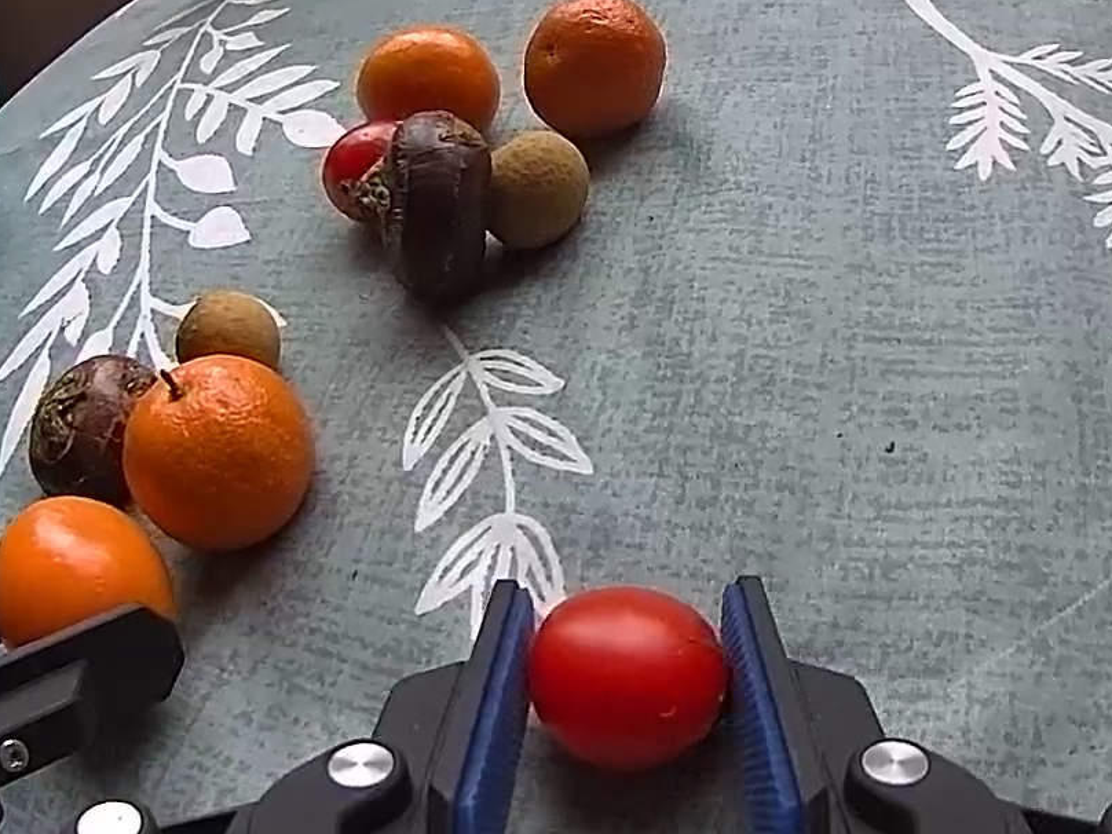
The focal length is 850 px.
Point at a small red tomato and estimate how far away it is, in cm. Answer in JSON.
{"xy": [622, 669], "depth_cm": 10.5}
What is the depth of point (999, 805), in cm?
6.9
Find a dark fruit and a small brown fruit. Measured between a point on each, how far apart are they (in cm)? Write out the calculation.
Dark fruit: pixel (80, 420), depth ≈ 16.4 cm
Small brown fruit: pixel (538, 172), depth ≈ 18.4 cm
Offset across the image ≈ 11.9 cm
Depth offset = 18.4 − 16.4 = 2.0 cm
Total distance = √(offset across the image² + depth offset²) = √(11.9² + 2.0²) = 12.1 cm
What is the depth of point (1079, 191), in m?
0.17
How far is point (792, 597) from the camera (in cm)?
13.0
